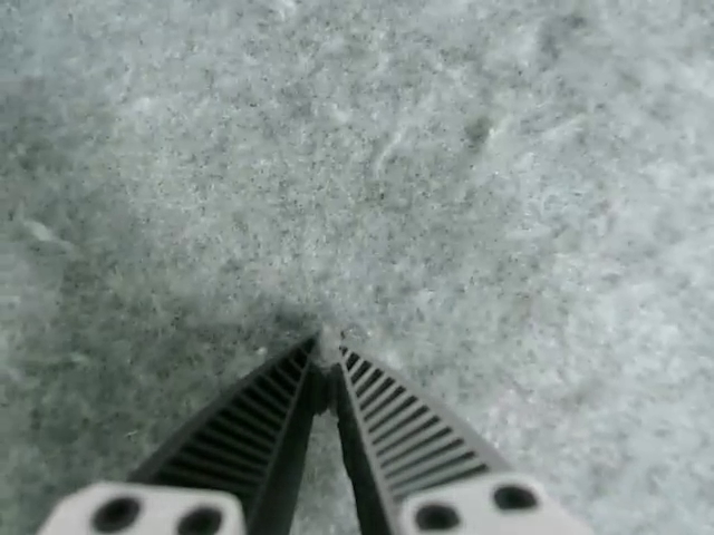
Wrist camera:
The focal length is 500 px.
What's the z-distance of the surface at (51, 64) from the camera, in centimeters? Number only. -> 14.1
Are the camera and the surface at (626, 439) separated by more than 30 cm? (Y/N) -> N
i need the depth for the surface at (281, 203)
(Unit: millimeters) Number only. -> 134
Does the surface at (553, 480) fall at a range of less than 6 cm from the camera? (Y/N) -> N
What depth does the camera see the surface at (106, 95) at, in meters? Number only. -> 0.139
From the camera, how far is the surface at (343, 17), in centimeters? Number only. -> 13.7
